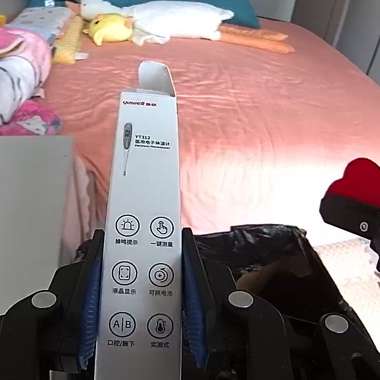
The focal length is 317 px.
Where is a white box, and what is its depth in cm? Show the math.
Location: (141, 253)
Edges: (102, 256), (181, 257)
Span in the image = √((181 - 102)² + (257 - 256)²) = 79 px
Real span ≈ 2.6 cm
Distance from the camera = focal length · real span / span in the image = 317 · 2.6 / 79 = 10.4 cm
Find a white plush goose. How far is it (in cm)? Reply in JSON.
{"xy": [168, 21], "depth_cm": 137.3}
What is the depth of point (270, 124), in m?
0.952
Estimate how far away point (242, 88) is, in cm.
110.8
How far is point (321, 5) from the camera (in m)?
2.211
